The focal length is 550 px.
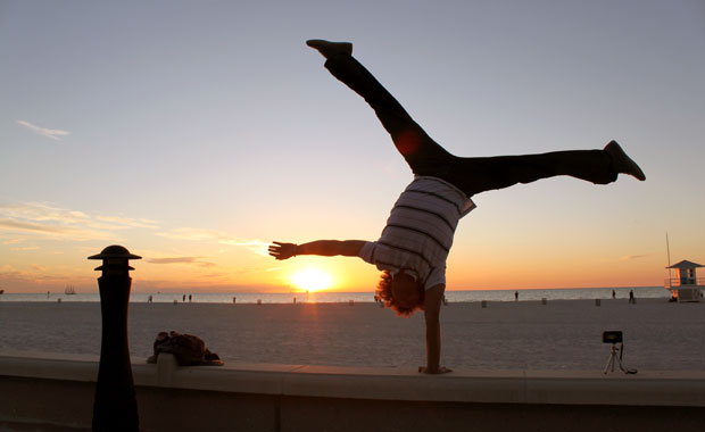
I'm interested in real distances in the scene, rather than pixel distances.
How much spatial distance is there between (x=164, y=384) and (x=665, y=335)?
71.5ft

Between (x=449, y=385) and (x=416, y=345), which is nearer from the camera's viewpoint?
(x=449, y=385)

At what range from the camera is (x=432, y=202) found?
12.6ft

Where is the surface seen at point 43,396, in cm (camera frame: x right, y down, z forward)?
(-259, 151, 458)

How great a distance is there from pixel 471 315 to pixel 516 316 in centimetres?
360

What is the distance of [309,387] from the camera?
3836mm

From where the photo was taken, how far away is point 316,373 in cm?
389

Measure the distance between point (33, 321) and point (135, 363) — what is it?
109ft

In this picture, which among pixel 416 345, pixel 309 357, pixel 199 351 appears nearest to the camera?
pixel 199 351

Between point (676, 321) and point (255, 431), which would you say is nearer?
point (255, 431)

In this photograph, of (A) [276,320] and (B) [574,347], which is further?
(A) [276,320]

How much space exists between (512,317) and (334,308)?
2763cm

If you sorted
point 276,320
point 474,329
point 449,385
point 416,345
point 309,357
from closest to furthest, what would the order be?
point 449,385, point 309,357, point 416,345, point 474,329, point 276,320

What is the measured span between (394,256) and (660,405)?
73.3 inches

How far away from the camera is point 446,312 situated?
150ft

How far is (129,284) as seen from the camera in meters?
4.21

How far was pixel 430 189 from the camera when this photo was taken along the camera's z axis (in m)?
3.92

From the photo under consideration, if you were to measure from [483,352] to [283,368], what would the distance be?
13.1 metres

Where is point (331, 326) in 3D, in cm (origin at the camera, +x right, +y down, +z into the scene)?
(-109, 577, 2838)

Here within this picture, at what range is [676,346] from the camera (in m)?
17.5

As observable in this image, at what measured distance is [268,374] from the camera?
3977mm

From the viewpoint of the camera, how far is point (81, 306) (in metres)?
65.8

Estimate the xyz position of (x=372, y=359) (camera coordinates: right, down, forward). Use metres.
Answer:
(0.53, 3.80, 14.42)
